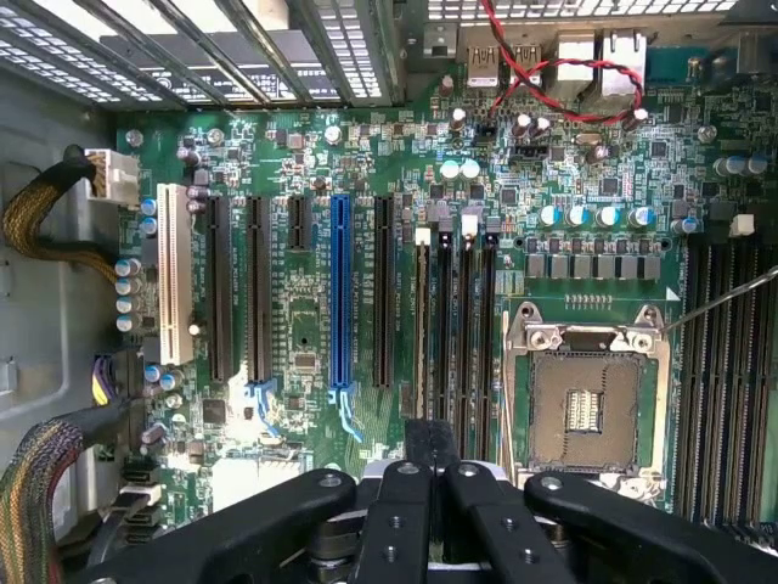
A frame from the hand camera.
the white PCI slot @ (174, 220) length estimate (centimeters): 8.4
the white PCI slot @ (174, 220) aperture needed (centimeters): 1.4
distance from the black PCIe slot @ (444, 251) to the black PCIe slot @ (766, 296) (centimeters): 14.9
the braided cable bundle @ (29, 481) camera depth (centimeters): 16.4
